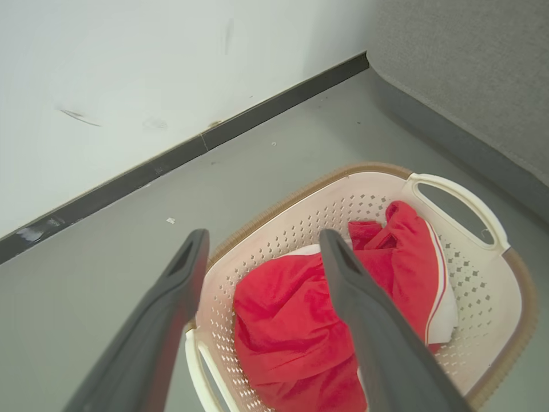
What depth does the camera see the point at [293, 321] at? Roughly 282 mm.
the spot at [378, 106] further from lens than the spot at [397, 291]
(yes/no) Yes.
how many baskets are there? there's just one basket.
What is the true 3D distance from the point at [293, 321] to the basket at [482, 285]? Roughly 196 mm.
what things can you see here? there's a laundry-style basket, some red and white fabric, a gripper, a grey floor, a white wall with a dark baseboard, and a grey surface at the top right.
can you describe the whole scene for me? a gripper with two dark fingers is reaching over a pale plastic basket that has a tan rim and small holes in its sides. some crumpled red fabric with white parts is lying inside it. the basket is on a plain grey floor near a scuffed white wall with a dark baseboard.
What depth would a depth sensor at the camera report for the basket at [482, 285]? Roughly 283 mm.
